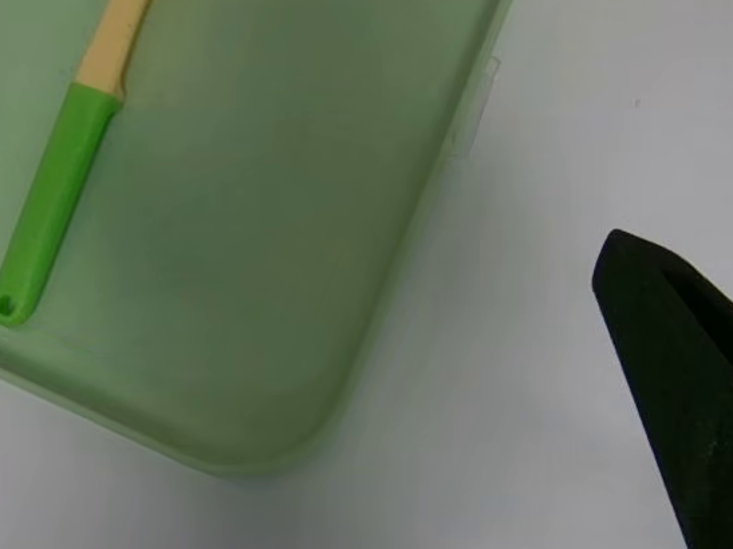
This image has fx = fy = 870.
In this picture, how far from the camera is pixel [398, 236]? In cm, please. About 25.7cm
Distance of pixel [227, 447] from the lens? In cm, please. About 25.2cm
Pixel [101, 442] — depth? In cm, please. About 25.4cm
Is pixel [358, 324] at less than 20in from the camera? Yes
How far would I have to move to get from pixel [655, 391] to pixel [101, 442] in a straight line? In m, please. About 0.186m
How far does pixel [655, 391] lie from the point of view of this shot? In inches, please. About 4.4in
